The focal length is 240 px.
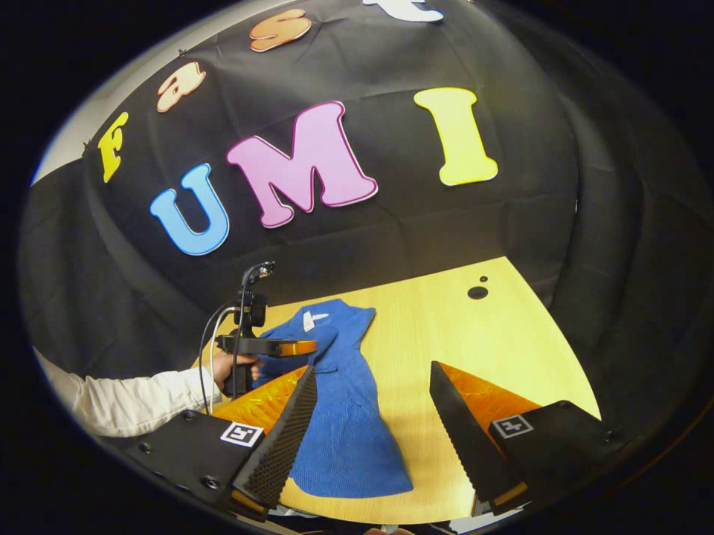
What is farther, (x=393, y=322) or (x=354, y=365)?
(x=393, y=322)

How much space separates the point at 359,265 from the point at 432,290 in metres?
0.237

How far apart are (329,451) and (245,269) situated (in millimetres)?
685

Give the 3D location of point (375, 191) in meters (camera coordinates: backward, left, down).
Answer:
(-0.577, -0.045, -0.220)

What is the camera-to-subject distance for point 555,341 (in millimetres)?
333

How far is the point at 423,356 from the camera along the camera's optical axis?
0.460m

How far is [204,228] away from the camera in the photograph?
670mm

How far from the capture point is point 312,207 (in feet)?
2.037

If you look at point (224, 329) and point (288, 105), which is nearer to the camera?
point (288, 105)

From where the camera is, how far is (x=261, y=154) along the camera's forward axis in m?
0.530

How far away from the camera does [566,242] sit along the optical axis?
592 mm

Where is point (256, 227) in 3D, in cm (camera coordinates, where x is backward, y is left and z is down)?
(-67.3, 30.5, -13.8)

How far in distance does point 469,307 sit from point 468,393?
0.507 metres

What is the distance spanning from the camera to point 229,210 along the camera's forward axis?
63.8cm

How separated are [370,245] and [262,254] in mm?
354

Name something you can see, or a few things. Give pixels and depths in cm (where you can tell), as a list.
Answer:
- white sleeve (127, 394)
- garment (346, 423): 35.1 cm

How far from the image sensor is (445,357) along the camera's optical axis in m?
0.436

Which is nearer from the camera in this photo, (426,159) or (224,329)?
(426,159)
